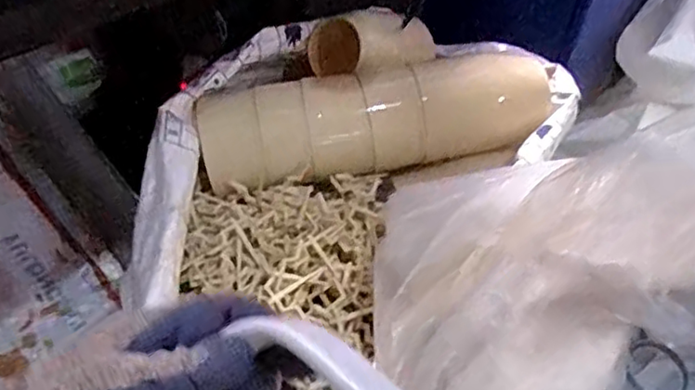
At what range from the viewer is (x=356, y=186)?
2.849 ft

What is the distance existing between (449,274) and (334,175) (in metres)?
0.252

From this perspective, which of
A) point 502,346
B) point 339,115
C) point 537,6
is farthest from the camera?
point 537,6

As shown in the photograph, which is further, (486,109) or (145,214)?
(486,109)

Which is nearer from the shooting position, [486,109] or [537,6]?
[486,109]

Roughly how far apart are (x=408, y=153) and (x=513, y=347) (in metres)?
0.363

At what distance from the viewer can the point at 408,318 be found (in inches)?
24.74

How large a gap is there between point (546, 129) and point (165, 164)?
477 mm

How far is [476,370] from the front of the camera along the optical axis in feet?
1.879

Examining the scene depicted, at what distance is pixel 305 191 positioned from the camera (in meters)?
0.836

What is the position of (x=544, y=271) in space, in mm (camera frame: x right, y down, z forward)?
(184, 72, 604)

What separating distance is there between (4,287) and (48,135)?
33.3cm

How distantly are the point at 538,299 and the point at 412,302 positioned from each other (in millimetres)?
119

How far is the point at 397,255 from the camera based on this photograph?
2.133 ft

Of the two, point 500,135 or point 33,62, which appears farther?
point 33,62

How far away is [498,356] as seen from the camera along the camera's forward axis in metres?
0.576

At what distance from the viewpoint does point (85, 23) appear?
3.129 ft

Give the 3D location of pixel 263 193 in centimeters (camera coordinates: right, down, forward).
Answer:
(-10.9, -0.2, 83.3)

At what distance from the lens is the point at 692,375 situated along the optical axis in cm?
66.7

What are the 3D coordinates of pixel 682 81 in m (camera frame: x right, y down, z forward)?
(0.621, -0.211, 1.193)

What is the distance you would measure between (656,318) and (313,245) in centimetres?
37.3

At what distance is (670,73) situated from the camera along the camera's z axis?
1.194 m

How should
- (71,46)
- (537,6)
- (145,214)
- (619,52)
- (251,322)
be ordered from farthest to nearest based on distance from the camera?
(619,52)
(537,6)
(71,46)
(145,214)
(251,322)
